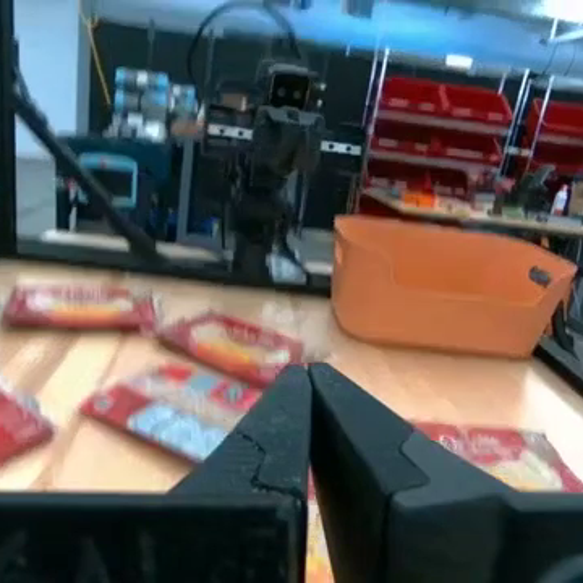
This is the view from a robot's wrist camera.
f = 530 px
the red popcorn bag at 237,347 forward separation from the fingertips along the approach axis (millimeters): 383
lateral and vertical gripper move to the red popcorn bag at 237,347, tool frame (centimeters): 2.6 to the left, 18.2 down
